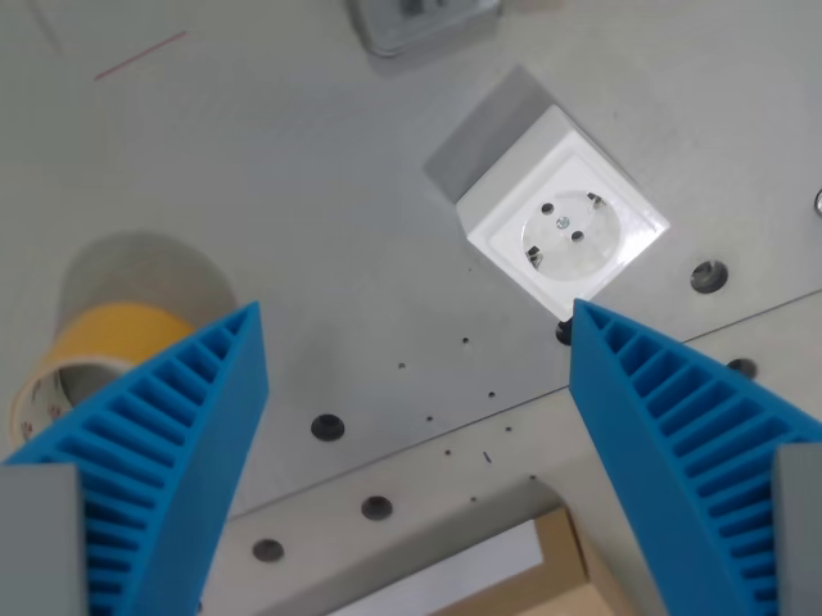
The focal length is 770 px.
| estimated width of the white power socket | 7 centimeters |
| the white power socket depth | 34 centimeters |
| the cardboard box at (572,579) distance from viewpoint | 40 centimeters |
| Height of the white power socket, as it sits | 5 centimeters |
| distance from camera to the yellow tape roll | 35 centimeters |
